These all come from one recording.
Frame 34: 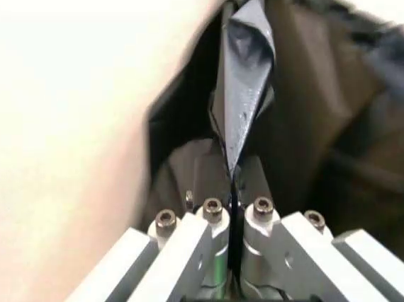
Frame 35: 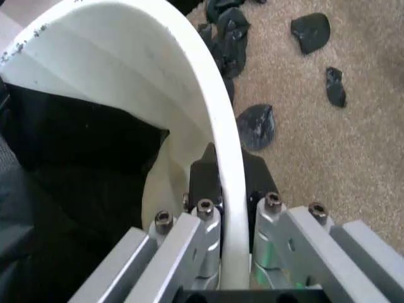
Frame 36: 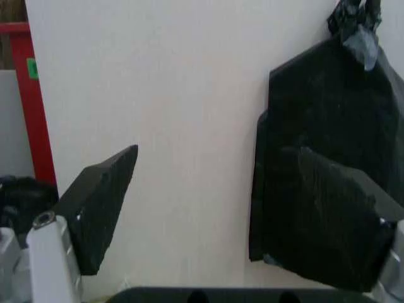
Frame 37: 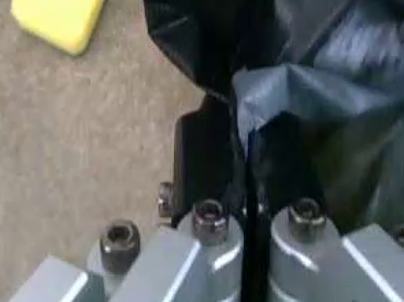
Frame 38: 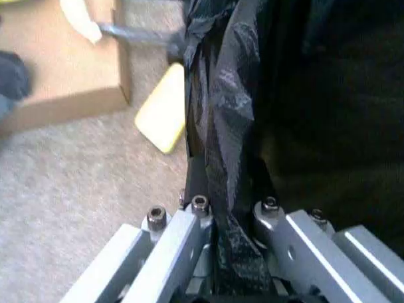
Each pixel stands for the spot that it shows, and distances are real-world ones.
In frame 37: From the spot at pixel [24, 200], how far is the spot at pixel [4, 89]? A string stretched from the spot at pixel [24, 200] to the spot at pixel [4, 89] would measure 7.8 centimetres.
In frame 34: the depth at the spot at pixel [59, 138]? Measured from the camera, the spot at pixel [59, 138] is 28.0 centimetres away.
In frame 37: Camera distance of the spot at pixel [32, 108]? Relative to the camera, the spot at pixel [32, 108] sits at a depth of 37.6 centimetres.
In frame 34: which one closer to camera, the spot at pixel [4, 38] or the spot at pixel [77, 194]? Measured from the camera, the closer of the spot at pixel [4, 38] and the spot at pixel [77, 194] is the spot at pixel [4, 38].
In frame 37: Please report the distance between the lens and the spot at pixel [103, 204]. Along the camera's viewing axis, the spot at pixel [103, 204] is 36.1 centimetres out.
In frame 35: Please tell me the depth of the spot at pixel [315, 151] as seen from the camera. The distance between the lens and the spot at pixel [315, 151] is 32.2 centimetres.
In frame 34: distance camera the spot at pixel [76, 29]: The camera is separated from the spot at pixel [76, 29] by 26.0 centimetres.
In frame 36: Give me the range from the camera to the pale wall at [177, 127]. The distance from the camera to the pale wall at [177, 127] is 44.2 centimetres.
